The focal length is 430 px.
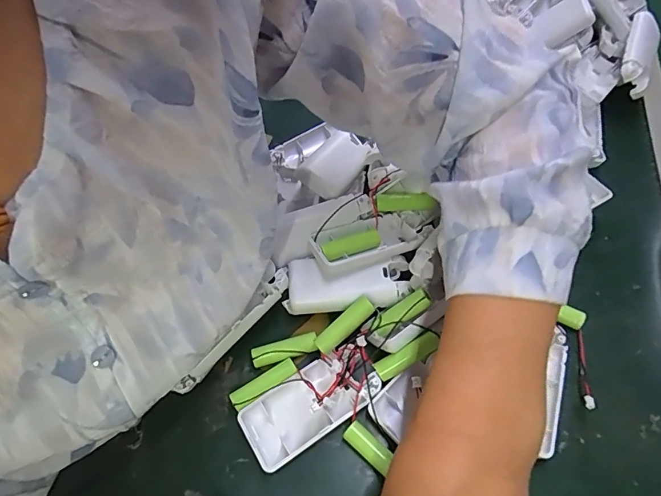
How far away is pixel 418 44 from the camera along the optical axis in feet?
0.70

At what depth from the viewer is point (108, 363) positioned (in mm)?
256

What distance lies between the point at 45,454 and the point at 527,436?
252 mm

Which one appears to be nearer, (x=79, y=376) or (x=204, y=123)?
(x=204, y=123)

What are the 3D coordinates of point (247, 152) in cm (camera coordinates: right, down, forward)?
(-4.1, -4.7, 21.4)

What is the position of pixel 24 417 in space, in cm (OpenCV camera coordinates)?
(-17.0, 9.4, 23.9)

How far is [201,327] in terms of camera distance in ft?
0.89

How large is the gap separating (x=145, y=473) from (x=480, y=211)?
0.27 meters

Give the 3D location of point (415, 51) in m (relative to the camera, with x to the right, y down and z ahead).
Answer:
(0.042, -0.098, 0.217)

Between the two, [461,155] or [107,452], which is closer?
[461,155]

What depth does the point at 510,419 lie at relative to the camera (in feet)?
0.66

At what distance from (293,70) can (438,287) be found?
0.631 feet

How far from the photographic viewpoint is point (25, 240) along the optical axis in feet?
0.64

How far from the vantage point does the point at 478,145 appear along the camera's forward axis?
24.3 centimetres

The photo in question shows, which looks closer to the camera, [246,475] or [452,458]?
[452,458]

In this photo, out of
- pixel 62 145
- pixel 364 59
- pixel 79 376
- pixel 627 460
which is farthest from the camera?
pixel 627 460

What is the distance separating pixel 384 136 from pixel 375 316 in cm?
13.1

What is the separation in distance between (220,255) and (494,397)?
173 mm

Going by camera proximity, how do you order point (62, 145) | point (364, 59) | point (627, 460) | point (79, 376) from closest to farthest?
point (62, 145) → point (364, 59) → point (79, 376) → point (627, 460)

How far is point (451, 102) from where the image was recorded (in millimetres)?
232

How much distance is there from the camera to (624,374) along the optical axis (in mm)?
317

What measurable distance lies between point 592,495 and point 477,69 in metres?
0.27

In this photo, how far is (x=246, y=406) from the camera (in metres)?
0.30
